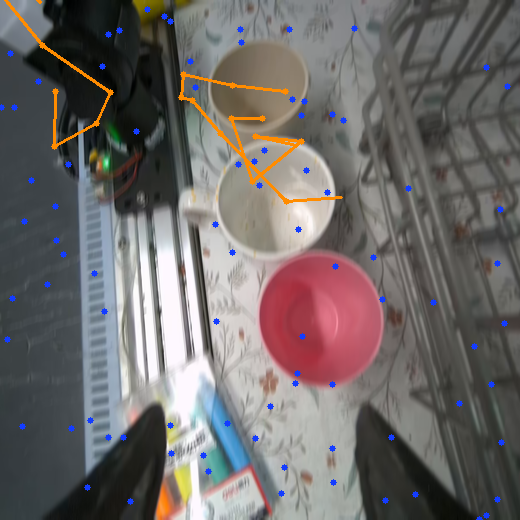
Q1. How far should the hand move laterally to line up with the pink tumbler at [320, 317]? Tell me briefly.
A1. About 6.0 centimeters right, I think.

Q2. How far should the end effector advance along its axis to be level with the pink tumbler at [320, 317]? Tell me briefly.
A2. Still 16.4 centimeters.

